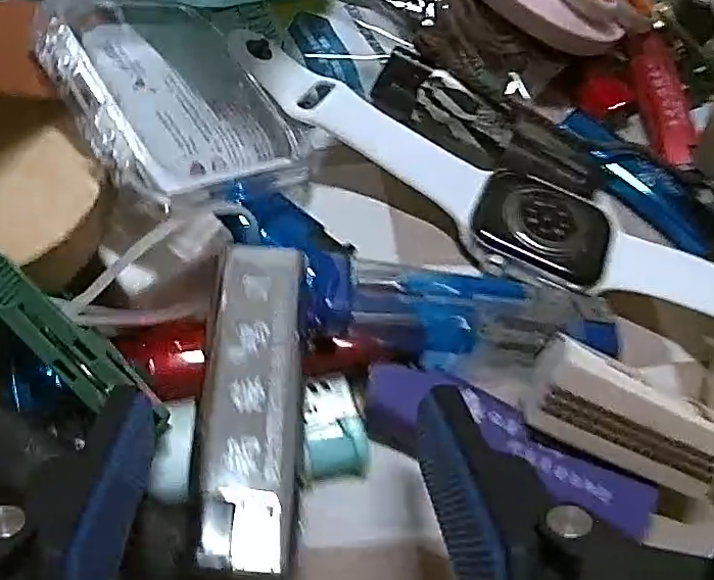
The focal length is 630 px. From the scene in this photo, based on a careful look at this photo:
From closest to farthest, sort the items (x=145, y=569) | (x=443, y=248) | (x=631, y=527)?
(x=145, y=569) → (x=631, y=527) → (x=443, y=248)

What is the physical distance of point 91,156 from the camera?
132 millimetres

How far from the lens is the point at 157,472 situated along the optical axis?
0.121 metres

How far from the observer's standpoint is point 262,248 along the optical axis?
14.7 cm

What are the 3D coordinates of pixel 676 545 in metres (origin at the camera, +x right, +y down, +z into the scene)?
(0.081, 0.064, 0.133)

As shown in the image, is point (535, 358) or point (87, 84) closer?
point (87, 84)

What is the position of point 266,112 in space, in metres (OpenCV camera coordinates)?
(-0.025, -0.050, 0.173)

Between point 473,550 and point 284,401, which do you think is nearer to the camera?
point 473,550

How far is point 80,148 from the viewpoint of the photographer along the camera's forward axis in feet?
0.435

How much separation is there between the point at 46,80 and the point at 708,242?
201 mm

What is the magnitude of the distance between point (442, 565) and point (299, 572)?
30 millimetres

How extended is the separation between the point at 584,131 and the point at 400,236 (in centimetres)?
7.7

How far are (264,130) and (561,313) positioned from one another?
0.312 ft

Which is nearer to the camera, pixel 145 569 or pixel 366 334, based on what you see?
pixel 145 569

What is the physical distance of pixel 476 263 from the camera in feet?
0.573

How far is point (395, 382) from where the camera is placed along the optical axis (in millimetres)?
140

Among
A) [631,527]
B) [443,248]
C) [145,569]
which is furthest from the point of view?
[443,248]

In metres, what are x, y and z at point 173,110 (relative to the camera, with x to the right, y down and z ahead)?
(-0.048, -0.047, 0.154)

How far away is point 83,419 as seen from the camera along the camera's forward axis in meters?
0.120

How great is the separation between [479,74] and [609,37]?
2.44 inches

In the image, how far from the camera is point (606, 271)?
16.9 cm

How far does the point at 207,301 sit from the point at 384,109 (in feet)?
0.277

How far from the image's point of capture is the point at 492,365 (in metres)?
0.150
